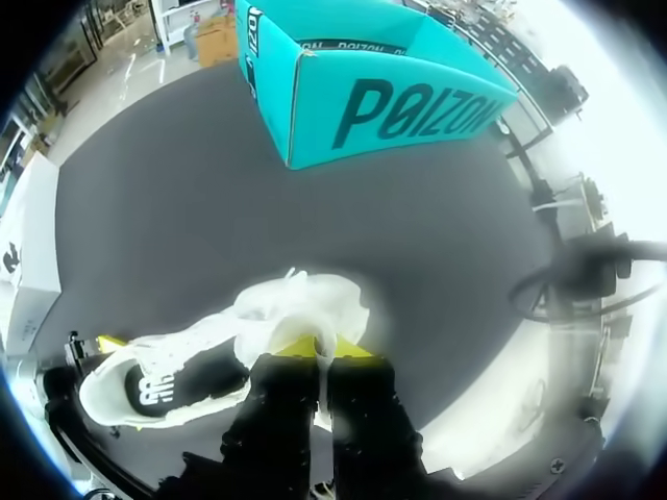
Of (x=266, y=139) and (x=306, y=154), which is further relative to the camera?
(x=266, y=139)

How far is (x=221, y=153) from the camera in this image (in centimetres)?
23.6

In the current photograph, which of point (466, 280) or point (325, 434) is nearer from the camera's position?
point (325, 434)

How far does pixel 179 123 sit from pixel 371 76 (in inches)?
10.96

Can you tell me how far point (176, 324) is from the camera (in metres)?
0.19

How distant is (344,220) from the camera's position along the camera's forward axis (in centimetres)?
24.9

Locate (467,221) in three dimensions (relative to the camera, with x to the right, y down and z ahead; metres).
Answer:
(0.218, -0.046, 0.288)

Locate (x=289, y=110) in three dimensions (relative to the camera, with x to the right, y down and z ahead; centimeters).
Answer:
(-3.1, -11.8, 15.6)

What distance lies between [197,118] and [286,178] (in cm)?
18.1

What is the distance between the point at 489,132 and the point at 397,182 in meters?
0.37

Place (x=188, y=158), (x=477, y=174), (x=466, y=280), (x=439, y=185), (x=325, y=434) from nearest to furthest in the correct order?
(x=325, y=434)
(x=188, y=158)
(x=466, y=280)
(x=439, y=185)
(x=477, y=174)

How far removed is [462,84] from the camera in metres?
0.16

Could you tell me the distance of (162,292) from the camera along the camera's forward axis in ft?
0.64

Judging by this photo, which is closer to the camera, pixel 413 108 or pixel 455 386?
pixel 413 108

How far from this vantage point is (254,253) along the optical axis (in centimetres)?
22.3

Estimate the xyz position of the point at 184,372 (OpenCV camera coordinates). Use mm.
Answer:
(-145, 124, 166)

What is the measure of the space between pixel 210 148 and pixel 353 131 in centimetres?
18.3

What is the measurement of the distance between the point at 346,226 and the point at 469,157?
0.30m

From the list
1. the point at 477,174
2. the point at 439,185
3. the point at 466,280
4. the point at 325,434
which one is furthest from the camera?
the point at 477,174

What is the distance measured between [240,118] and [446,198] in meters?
0.32

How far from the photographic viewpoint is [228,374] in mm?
183

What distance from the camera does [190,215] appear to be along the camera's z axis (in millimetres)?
216

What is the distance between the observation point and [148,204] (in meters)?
0.21
